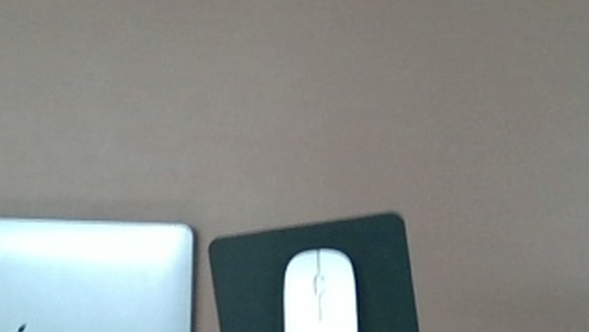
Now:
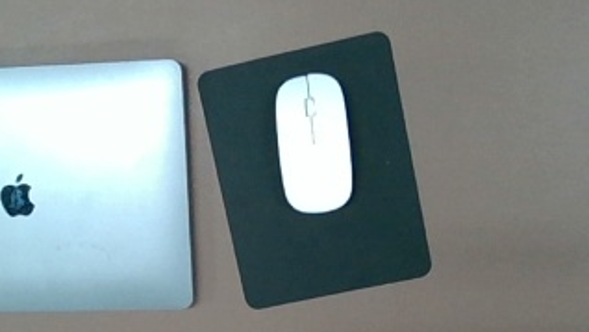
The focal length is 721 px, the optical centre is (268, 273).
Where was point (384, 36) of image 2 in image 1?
[398, 217]
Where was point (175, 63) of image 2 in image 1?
[186, 228]
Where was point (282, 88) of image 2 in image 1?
[292, 261]
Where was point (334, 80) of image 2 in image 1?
[345, 258]
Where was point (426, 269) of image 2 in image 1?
out of view
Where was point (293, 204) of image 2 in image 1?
out of view
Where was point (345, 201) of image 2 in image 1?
out of view
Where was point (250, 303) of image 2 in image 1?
out of view
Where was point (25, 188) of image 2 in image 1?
out of view
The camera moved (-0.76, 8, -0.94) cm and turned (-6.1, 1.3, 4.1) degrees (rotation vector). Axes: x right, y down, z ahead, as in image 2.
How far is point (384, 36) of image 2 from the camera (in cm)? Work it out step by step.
Same point in image 1: (398, 217)
Lens distortion: small
With the camera's turn undone = (398, 217) rotated by (6.1, -1.3, -4.1) degrees = (376, 131)
Parallax in y = 131 − 36 = 95 px
Pixels from centre = 131 − 273 = -142 px
Depth = (focal length × move down − pixels from centre × move ahead) / parallax = (721 × 8 − (-142) × (-0.94)) / 95 = (5768 − 133.48) / 95 = 5634.52 / 95 = 59.3 cm
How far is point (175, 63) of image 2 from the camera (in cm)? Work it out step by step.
Same point in image 1: (186, 228)
Lens distortion: small
With the camera's turn undone = (186, 228) rotated by (6.1, -1.3, -4.1) degrees = (162, 157)
Parallax in y = 157 − 63 = 94 px
Pixels from centre = 157 − 273 = -116 px
Depth = (focal length × move down − pixels from centre × move ahead) / parallax = (721 × 8 − (-116) × (-0.94)) / 94 = (5768 − 109.04) / 94 = 5658.96 / 94 = 60.2 cm
